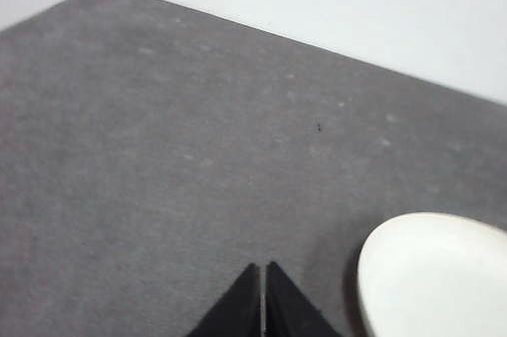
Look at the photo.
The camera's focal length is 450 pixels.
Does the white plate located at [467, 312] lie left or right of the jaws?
right
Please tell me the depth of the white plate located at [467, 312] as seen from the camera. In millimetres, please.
310 millimetres
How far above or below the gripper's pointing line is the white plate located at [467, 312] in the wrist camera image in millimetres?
130 millimetres down
